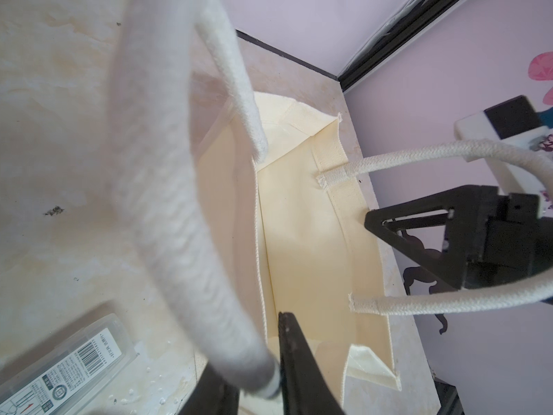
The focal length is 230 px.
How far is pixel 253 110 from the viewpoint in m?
0.136

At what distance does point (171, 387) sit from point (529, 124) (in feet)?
1.180

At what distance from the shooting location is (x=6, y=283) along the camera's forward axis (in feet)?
0.527

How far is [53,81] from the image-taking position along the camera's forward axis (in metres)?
0.208

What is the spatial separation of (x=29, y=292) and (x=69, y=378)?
70 millimetres

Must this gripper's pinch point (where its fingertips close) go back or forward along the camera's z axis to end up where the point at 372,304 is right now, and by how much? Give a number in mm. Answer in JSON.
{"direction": "forward", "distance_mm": 105}

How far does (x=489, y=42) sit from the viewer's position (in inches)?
18.78

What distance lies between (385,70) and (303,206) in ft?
1.777

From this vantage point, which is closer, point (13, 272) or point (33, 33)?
point (13, 272)

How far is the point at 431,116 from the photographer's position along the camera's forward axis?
55.4cm

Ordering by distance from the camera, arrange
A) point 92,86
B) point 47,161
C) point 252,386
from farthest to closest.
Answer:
point 92,86 → point 47,161 → point 252,386

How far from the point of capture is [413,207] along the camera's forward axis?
197 mm

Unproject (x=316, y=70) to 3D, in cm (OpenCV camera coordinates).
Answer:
(9.7, -31.9, 57.5)

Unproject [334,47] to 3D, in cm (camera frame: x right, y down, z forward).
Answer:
(13.5, -35.5, 55.0)

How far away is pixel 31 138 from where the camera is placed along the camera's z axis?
18.8cm

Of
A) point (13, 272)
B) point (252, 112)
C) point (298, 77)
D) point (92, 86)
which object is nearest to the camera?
point (252, 112)

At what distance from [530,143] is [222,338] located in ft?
0.815

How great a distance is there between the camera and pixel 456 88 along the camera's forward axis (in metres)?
0.518

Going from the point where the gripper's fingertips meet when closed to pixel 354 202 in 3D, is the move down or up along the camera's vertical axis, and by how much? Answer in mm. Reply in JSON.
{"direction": "up", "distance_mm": 53}

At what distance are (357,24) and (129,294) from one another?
2.089ft

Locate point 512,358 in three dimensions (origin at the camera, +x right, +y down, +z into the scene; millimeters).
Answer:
(451, 273, 497)

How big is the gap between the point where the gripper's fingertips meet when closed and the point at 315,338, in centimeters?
16.9

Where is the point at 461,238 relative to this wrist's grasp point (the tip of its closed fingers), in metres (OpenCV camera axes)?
(0.133, -0.028, 0.074)

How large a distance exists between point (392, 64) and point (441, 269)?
0.598 meters

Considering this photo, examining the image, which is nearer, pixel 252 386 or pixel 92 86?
pixel 252 386

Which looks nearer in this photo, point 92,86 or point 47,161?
point 47,161

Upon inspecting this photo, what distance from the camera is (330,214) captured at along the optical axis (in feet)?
0.807
